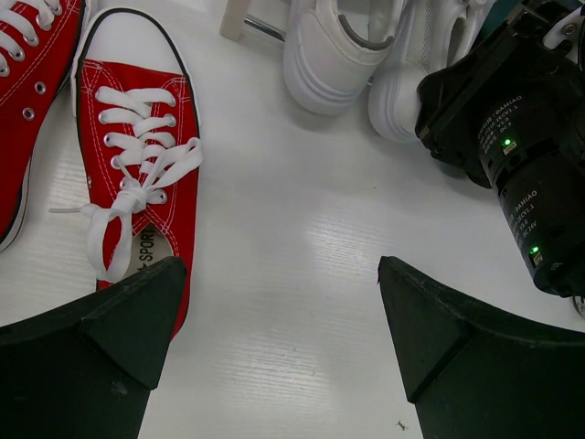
Prompt: Which side border of the image, right or left, has less space between it and the red sneaker at [131, 82]?
Response: Left

Prompt: Filling the blank in 'the white sneaker at [338, 38] is to the ___ of the red sneaker at [131, 82]', which word makes it false, right or left?
Response: Left

